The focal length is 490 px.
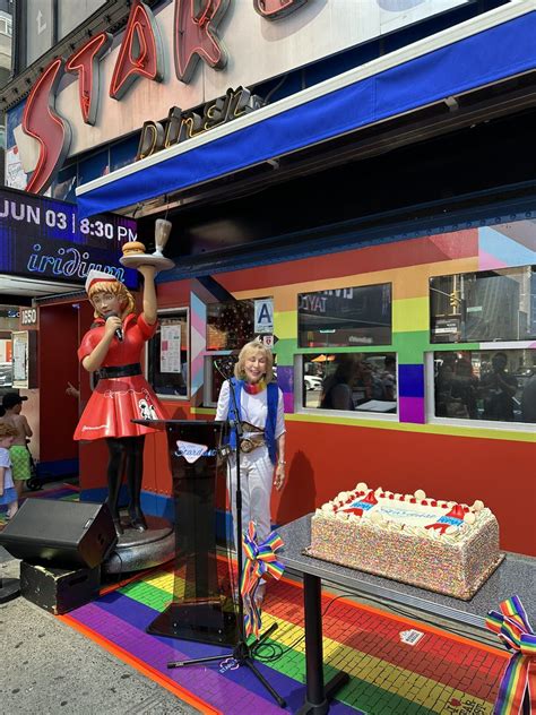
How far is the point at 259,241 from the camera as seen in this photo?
4.45 m

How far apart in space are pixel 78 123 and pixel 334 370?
5.05 m

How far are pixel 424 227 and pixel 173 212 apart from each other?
8.85 feet

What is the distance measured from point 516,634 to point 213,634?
209 cm

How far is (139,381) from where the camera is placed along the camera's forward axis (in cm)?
404

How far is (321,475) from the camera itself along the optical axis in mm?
3984

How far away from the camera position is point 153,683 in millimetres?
2656

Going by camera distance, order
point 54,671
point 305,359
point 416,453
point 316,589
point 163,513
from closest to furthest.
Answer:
point 316,589 < point 54,671 < point 416,453 < point 305,359 < point 163,513

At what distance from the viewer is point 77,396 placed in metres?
6.90

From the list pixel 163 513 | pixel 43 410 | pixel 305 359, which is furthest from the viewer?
pixel 43 410

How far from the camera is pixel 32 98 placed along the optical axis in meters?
6.91

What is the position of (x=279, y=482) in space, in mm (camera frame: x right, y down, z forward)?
(84, 885, 3465)

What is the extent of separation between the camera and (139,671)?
9.04 feet

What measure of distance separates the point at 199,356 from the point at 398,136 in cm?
274

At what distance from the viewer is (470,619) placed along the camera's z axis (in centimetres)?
168

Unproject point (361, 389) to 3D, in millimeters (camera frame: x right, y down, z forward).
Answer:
(744, 257, 3904)

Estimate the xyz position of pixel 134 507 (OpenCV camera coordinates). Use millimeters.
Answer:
(-1139, 1274, 4160)

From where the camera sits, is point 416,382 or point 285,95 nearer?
point 416,382

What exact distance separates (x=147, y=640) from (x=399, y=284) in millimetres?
2936

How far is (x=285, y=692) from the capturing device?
2555 millimetres

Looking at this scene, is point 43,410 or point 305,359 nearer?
point 305,359

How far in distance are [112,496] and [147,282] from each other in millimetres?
1756

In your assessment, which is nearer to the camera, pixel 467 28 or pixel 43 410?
pixel 467 28
